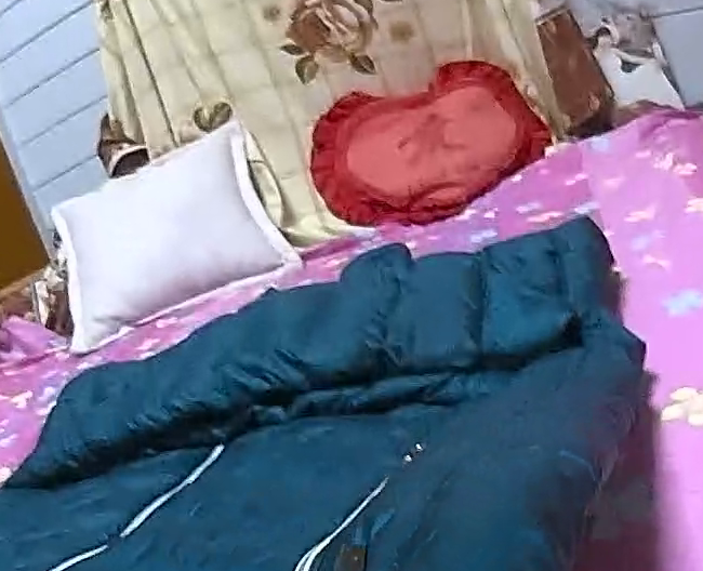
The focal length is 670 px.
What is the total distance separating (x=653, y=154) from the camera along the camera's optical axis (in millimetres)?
857

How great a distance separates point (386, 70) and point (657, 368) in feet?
3.45

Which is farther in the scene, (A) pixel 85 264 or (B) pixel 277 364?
(A) pixel 85 264

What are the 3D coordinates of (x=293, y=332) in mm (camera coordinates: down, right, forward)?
(33, -42, 479)

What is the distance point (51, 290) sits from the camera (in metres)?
1.33

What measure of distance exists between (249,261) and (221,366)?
25.83 inches

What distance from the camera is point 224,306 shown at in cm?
99.7

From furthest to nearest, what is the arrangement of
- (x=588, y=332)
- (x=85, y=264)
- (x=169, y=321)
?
1. (x=85, y=264)
2. (x=169, y=321)
3. (x=588, y=332)

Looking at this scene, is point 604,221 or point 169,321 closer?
point 604,221

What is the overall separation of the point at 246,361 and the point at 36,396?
603mm

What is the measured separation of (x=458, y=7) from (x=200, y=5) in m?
0.51

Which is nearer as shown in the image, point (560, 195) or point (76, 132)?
point (560, 195)

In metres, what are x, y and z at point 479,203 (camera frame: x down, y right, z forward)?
(-0.139, 0.211, 1.096)

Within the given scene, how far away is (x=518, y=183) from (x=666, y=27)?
57.3cm

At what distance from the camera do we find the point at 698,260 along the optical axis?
1.698ft

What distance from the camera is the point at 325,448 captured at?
1.298 feet

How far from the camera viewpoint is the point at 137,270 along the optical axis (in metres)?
1.12

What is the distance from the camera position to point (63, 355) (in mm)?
1142

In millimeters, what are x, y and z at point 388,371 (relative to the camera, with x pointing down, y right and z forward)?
(56, 24, 430)

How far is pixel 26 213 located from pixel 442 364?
1507 millimetres

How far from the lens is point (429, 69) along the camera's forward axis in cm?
130.2

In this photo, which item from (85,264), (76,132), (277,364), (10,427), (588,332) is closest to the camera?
(588,332)

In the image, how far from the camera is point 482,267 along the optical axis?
491mm
